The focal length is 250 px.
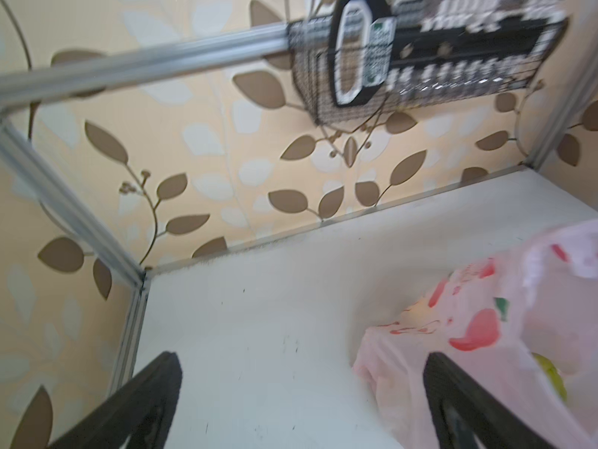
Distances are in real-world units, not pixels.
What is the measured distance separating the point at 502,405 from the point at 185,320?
58.9cm

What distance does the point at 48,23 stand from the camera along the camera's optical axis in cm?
35.6

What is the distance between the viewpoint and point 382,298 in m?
0.522

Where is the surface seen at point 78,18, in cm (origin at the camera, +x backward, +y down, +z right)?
(-36.0, -27.2, -31.2)

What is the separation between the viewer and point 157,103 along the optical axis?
1.416ft

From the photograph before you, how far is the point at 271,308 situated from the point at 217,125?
361 mm

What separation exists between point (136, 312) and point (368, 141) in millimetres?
649

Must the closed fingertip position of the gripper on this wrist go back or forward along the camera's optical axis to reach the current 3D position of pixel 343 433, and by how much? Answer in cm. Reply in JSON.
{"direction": "forward", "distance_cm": 29.1}

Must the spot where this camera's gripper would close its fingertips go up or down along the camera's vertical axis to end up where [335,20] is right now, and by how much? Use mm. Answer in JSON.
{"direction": "up", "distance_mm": 274}

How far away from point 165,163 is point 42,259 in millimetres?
245

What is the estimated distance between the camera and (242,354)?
1.584 ft

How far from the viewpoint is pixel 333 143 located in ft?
1.854

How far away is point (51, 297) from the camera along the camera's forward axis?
41.7cm

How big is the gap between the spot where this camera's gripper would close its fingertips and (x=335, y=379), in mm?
399

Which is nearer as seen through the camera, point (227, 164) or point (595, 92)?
point (227, 164)

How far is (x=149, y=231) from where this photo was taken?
1.948 ft

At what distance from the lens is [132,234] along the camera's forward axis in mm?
588

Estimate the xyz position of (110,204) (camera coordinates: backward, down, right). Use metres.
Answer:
(-0.527, -0.039, -0.392)

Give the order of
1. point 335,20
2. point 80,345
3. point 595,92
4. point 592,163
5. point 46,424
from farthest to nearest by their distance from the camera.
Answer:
point 592,163 > point 595,92 > point 80,345 > point 46,424 > point 335,20

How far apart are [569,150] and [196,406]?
3.583 feet

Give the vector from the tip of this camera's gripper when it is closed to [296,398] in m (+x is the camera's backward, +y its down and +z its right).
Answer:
(-0.329, 0.224, -0.005)

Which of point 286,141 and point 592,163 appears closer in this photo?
point 286,141

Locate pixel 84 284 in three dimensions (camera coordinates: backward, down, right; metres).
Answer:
(-0.493, 0.108, -0.416)

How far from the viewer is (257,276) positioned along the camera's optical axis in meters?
0.602

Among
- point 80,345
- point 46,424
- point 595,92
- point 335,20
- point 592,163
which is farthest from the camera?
point 592,163

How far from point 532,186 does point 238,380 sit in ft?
2.833
